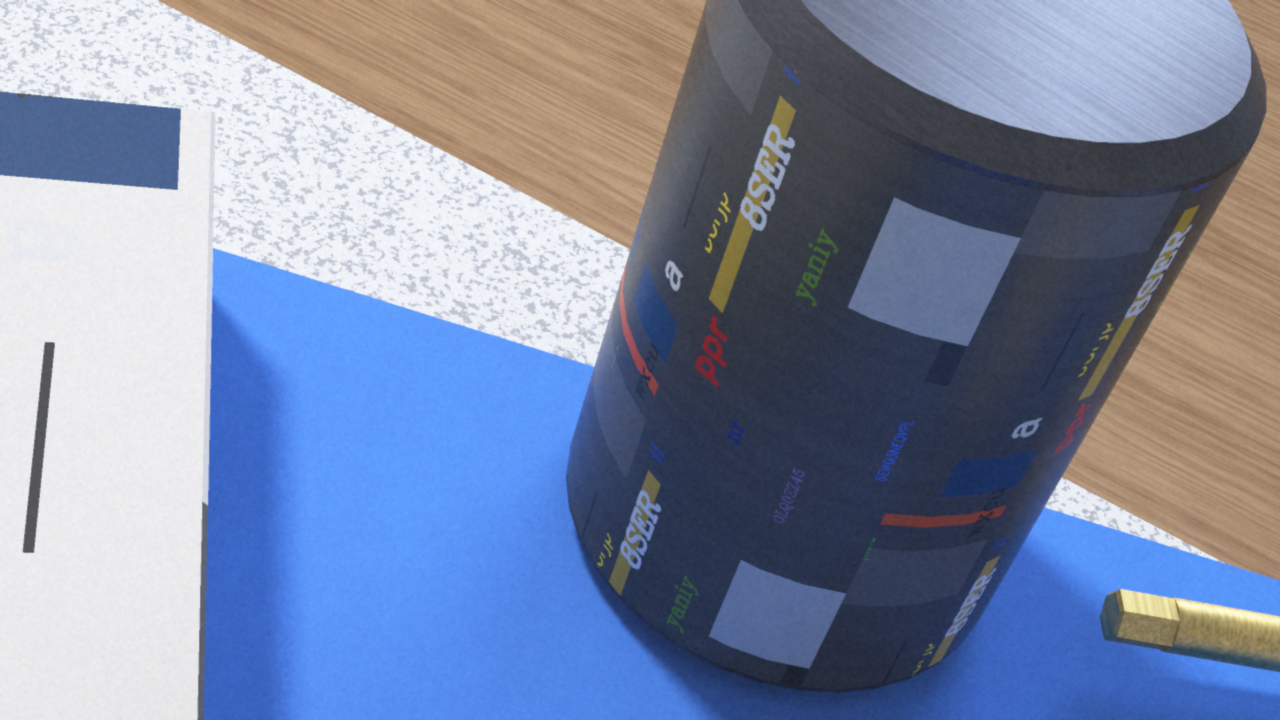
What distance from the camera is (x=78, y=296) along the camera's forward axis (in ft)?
0.878

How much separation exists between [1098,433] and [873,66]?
128.0cm

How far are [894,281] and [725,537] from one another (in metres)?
0.055

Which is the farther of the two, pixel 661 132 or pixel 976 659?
pixel 661 132

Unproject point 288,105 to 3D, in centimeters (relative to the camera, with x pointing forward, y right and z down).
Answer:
(37.0, -6.9, -5.0)

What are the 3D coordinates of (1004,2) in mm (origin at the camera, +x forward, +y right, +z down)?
(242, 47, -46)

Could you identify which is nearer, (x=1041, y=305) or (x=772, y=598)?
(x=1041, y=305)

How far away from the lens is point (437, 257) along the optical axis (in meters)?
0.349

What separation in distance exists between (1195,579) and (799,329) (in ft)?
0.411

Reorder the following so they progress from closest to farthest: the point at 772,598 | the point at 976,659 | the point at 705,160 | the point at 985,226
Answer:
the point at 985,226, the point at 705,160, the point at 772,598, the point at 976,659

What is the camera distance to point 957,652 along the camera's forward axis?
31.0 cm

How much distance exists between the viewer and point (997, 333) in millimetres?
239

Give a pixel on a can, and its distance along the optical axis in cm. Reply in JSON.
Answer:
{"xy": [888, 309], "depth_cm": 23.8}

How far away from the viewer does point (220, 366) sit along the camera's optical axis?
316 mm

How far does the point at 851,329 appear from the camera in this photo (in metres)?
0.242

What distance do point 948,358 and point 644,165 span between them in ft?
4.374

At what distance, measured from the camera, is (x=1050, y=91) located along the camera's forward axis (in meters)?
0.229

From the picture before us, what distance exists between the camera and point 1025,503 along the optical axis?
27.4cm
